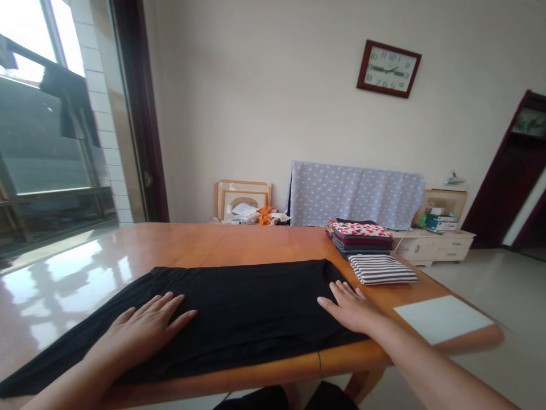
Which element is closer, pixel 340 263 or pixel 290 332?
pixel 290 332

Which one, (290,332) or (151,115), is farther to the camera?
(151,115)

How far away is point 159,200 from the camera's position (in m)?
1.612

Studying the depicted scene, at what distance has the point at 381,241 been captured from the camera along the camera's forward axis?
23.63 inches

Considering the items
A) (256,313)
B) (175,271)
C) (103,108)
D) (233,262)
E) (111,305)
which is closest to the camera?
(256,313)

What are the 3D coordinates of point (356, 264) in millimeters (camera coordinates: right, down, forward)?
(270, 253, 532)

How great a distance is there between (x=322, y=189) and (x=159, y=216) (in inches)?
52.81

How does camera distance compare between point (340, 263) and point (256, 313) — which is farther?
point (340, 263)

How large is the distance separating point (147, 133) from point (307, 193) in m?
1.199

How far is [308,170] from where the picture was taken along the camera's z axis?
1448 millimetres

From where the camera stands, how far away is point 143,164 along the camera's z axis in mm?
1474

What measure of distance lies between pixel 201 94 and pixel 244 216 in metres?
1.297

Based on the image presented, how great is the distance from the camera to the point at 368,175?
1503 millimetres

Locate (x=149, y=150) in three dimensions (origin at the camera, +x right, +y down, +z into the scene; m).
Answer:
(-0.800, -0.482, 1.447)

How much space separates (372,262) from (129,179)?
1725mm

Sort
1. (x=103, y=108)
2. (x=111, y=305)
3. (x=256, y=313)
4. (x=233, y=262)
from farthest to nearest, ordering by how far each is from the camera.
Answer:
1. (x=103, y=108)
2. (x=233, y=262)
3. (x=111, y=305)
4. (x=256, y=313)

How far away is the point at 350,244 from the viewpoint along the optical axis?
2.024 feet

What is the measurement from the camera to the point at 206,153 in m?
1.847

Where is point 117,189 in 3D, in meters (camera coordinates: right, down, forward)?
(-1.131, -0.143, 1.642)

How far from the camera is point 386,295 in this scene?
433 millimetres

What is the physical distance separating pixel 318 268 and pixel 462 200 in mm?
2725

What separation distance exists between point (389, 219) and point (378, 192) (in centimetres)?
41.7

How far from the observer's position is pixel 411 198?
1.611m
